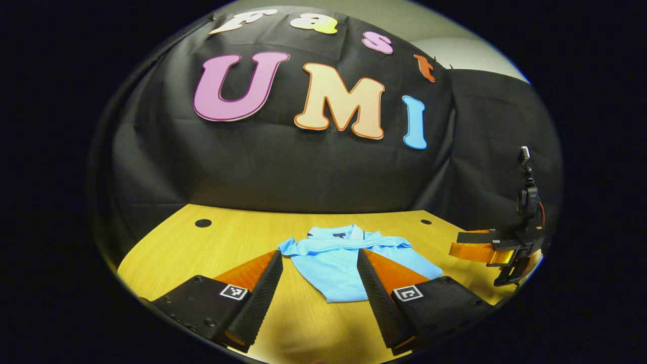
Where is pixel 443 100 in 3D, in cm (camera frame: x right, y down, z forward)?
(65.1, -52.4, 57.1)

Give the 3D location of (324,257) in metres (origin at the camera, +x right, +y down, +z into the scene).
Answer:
(0.003, 0.184, 0.332)

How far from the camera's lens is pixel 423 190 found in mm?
708

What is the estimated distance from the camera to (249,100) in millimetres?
393

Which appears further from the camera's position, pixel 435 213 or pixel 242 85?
pixel 435 213

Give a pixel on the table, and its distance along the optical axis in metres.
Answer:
(222, 242), 0.316 metres

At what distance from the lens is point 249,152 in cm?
45.7

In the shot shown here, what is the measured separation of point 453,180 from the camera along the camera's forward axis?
0.707m

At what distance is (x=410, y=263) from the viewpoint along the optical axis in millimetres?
304

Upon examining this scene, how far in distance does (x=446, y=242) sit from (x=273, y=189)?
0.654m

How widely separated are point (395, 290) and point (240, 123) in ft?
1.762

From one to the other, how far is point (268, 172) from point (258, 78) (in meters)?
0.358

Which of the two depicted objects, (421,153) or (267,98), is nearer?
(267,98)

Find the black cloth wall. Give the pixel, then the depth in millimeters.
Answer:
(283,167), 503 millimeters

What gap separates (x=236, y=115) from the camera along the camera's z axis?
39.8 centimetres

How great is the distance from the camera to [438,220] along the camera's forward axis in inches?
24.86

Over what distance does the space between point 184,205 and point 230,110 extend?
1.400 ft

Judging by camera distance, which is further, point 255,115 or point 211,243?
point 255,115

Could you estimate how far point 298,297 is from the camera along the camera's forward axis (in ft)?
0.650

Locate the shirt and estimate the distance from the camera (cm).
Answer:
[338, 263], 31.4 cm
